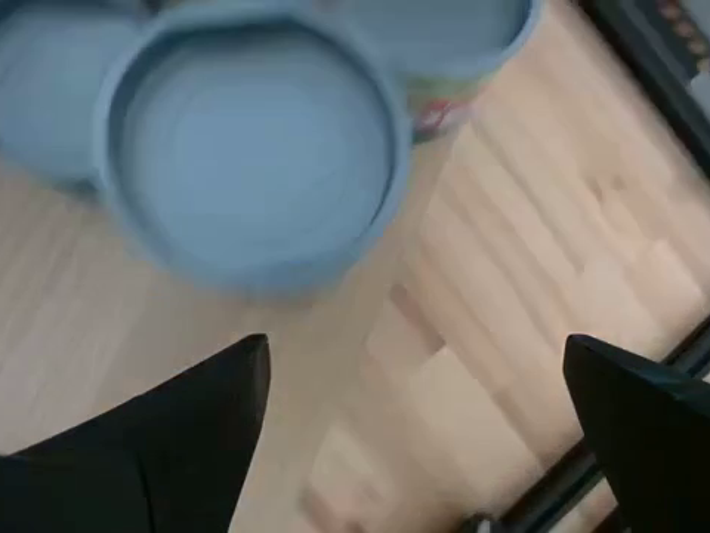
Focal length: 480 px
Quick one: the point at x=616, y=203 or the point at x=135, y=440, which is farther out from the camera?
Answer: point at x=616, y=203
Which is at less depth: the point at x=466, y=42 or the point at x=564, y=166?
Answer: point at x=466, y=42
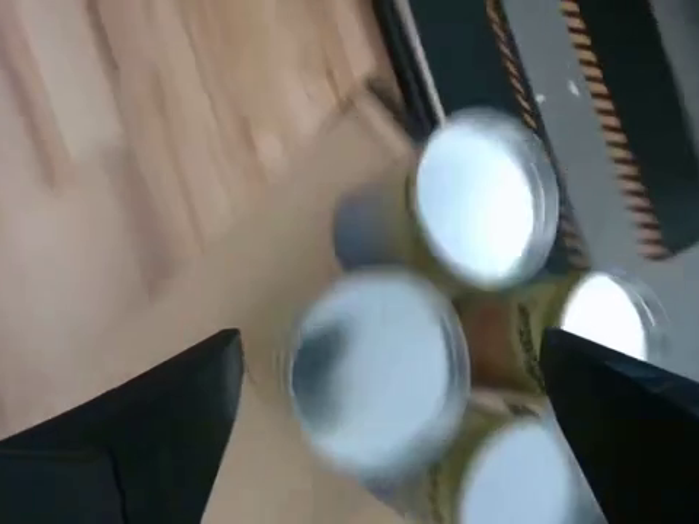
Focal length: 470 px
Quick one: the point at x=165, y=390 or the point at x=603, y=41, which is farther out from the camera?
Answer: point at x=603, y=41
Which is at less depth: the point at x=456, y=98 or the point at x=482, y=352?
Answer: point at x=482, y=352
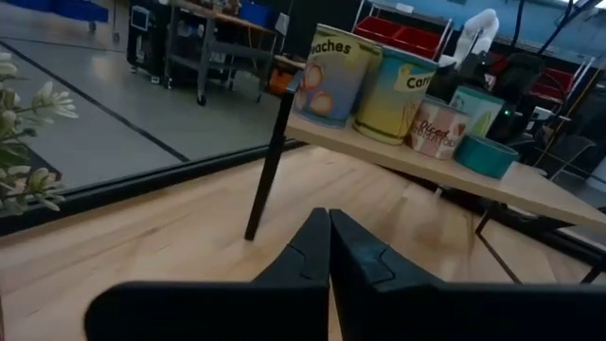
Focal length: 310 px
Quick one: the point at x=31, y=270 or the point at x=363, y=136, which is farther out from the camera?
Answer: point at x=363, y=136
Which is at less depth: the point at x=492, y=105 or the point at x=17, y=234?
Answer: point at x=17, y=234
